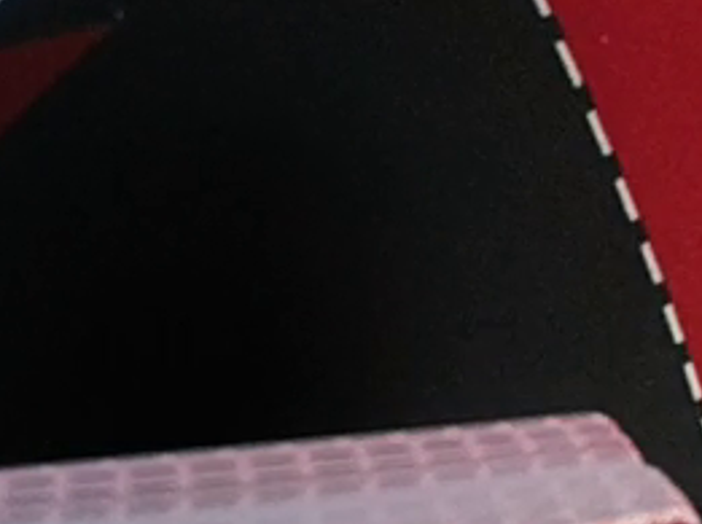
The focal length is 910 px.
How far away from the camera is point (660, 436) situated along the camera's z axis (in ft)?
0.32

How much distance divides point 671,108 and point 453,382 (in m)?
0.04

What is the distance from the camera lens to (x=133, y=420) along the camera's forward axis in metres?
0.08

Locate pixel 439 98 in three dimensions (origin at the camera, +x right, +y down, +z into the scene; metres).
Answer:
(0.008, -0.015, 0.083)

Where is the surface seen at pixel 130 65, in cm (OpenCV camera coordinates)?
(-1.9, -1.7, 7.6)

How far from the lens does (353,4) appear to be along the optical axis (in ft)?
0.26

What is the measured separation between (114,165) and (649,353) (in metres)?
0.06

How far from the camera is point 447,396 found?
3.50 inches

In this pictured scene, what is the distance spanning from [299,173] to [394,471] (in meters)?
0.04

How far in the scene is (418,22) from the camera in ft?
0.27

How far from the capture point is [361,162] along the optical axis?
0.08m

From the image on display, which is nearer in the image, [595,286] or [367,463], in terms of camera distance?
[367,463]

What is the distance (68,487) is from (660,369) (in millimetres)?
68

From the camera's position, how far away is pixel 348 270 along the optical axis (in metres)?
0.08

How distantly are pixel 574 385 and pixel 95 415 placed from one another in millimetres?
48

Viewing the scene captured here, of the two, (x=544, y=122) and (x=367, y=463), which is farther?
(x=544, y=122)

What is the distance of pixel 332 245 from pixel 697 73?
43 mm

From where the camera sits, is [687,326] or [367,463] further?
[687,326]

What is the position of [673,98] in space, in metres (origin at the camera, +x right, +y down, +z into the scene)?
(0.034, -0.017, 0.090)

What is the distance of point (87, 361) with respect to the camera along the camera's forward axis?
7.9 cm

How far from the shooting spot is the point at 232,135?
7.9cm
